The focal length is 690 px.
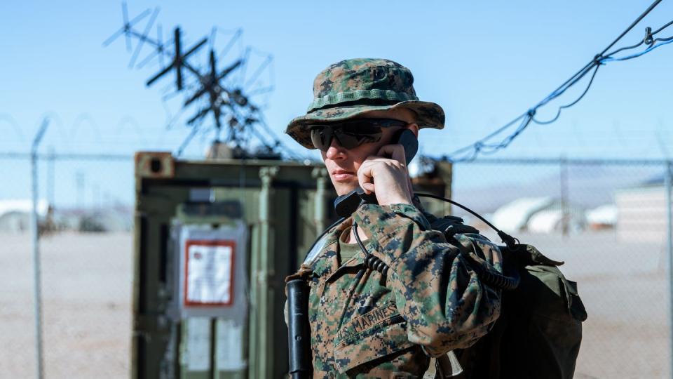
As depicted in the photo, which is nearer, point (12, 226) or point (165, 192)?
point (165, 192)

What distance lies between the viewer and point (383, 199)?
176cm

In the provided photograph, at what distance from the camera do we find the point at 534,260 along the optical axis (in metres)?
1.82

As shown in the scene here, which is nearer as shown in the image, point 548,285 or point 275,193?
point 548,285

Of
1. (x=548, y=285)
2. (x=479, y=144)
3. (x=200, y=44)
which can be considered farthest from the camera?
(x=200, y=44)

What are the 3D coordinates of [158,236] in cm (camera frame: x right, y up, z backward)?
(-123, -33, -477)

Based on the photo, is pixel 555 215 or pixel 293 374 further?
pixel 555 215

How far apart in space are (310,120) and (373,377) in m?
0.71

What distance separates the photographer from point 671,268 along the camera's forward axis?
6098 millimetres

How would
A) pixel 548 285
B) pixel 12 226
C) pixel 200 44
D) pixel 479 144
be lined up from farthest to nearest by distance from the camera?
pixel 12 226 > pixel 200 44 > pixel 479 144 > pixel 548 285

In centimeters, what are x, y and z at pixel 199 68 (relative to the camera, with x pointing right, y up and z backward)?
(-115, 102, -582)

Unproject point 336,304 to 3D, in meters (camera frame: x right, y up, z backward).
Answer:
(0.00, -0.31, -1.88)

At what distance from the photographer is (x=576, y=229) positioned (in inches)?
1534

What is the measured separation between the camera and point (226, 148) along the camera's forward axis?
518cm

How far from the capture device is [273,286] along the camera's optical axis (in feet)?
15.8

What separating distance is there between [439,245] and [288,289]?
0.63 metres

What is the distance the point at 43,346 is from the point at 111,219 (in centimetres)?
3200

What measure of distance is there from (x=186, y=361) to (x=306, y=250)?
1.11 metres

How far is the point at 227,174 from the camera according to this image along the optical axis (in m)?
4.84

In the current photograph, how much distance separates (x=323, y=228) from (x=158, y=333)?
52.7 inches

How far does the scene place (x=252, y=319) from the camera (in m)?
4.82

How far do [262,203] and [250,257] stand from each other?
0.39m

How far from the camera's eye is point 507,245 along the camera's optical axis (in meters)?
1.89
